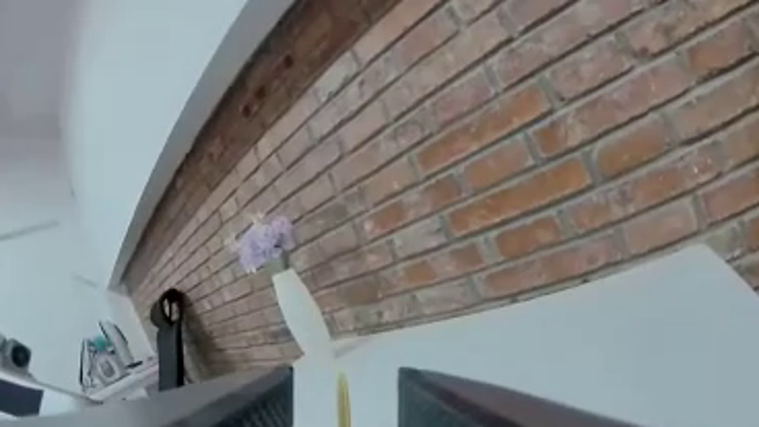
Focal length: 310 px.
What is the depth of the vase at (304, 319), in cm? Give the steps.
Physical size ≈ 20.5 cm
Edges: (280, 270), (322, 355)
Size in pixels = √((322 - 280)² + (355 - 270)²) = 95 px
Distance from the camera = focal length · physical size / size in pixels = 310 · 20.5 / 95 = 66.9 cm
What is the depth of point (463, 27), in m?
0.42
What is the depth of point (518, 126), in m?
0.41
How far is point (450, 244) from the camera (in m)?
0.53
